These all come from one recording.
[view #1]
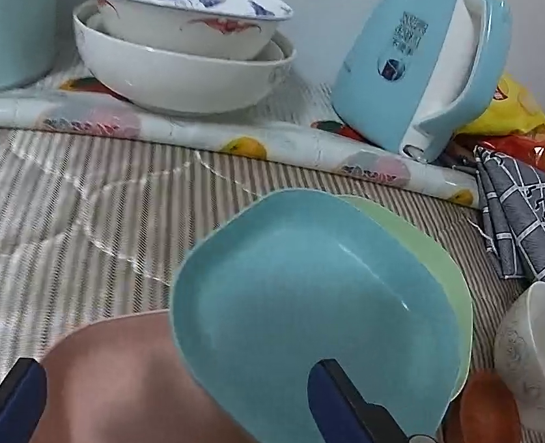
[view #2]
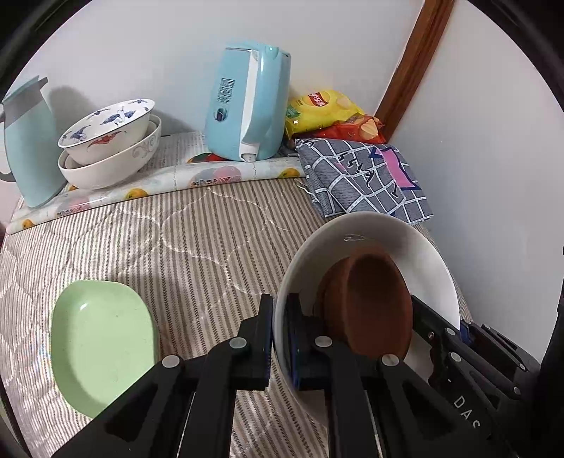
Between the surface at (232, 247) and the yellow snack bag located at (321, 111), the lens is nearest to the surface at (232, 247).
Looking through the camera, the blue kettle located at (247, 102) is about 25.8 cm away.
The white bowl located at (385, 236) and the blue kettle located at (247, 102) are 26.2 cm apart.
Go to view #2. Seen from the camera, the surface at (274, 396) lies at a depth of 18.2 cm.
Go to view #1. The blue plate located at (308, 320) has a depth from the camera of 19.8 cm.
